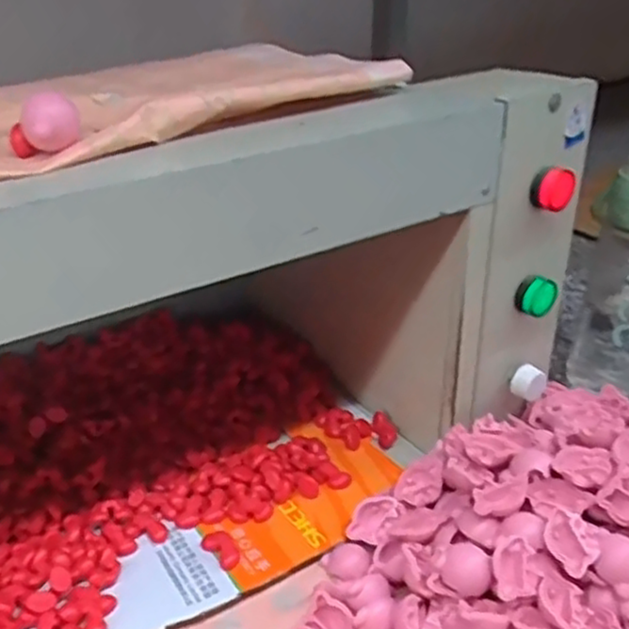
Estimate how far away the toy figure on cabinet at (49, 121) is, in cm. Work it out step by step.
Edges: (9, 133), (81, 133)
Physical span ≈ 3.6 cm
Apparent span = 81 − 9 = 72 px
Focal length ≈ 710 px
Distance = focal length × physical span ÷ apparent span = 710 × 3.6 ÷ 72 = 35.5 cm
